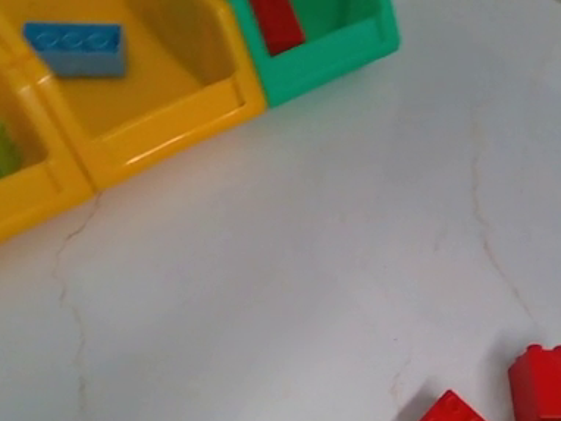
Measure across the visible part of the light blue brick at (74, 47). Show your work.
Actual span ≈ 3.6 cm
Opposite edges: (74, 24), (74, 77)
Span in the image = 77 - 24 = 53 px
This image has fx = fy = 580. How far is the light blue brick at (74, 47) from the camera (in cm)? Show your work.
Depth = focal length * actual span / span in the image = 580 * 3.6 / 53 = 39.4 cm
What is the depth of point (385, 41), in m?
0.42
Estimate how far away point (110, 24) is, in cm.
39.3
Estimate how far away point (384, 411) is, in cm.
31.8
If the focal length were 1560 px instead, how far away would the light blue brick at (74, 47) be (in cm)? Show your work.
Depth = focal length * actual span / span in the image = 1560 * 3.6 / 53 = 106.0 cm
